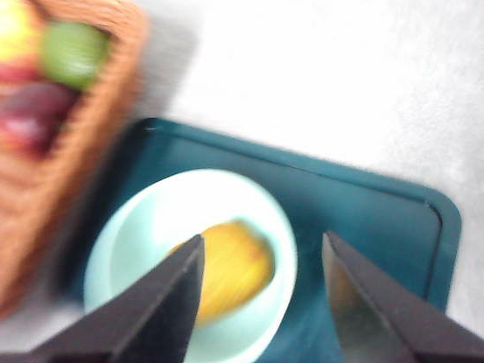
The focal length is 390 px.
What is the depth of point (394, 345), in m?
0.071
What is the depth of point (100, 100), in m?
0.286
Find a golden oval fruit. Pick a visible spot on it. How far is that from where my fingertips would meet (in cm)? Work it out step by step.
Where the fingertips would meet: at (264, 246), depth ≈ 12.3 cm
Golden oval fruit: at (233, 268), depth ≈ 24.5 cm
Ahead = object depth - fingertip depth = 24.5 - 12.3 = 12.2 cm
Right of the fingertips ≈ -1.9 cm
Down from the fingertips ≈ 4.3 cm
Distance = sqrt(ahead^2 + right^2 + down^2) = sqrt(12.2^2 + (-1.9)^2 + 4.3^2) = 13.1 cm
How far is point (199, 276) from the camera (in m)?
0.113
